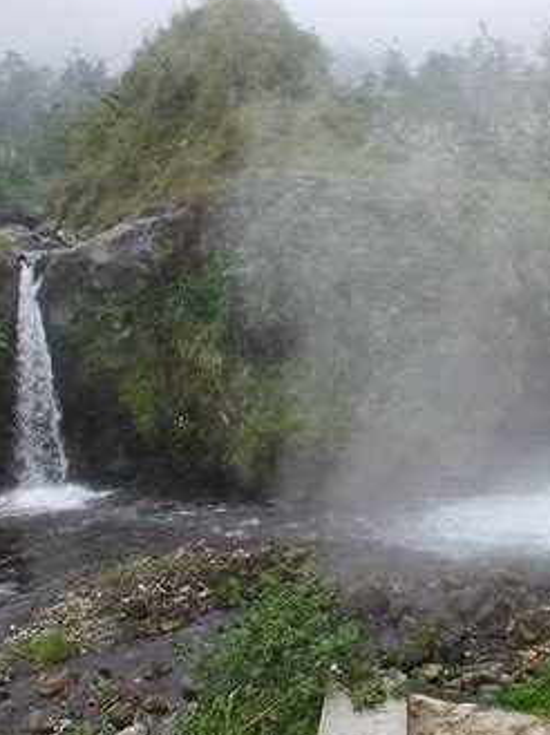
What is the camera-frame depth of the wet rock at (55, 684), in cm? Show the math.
Edge pixels: (36, 689), (76, 677)
Real size parallel to the image plane ≈ 38.4 cm
Size in pixels = √((76 − 36)² + (689 − 677)²) = 42 px
Focal length ≈ 840 px
Distance = focal length × real size / size in pixels = 840 × 38.4 / 42 = 768.0 cm
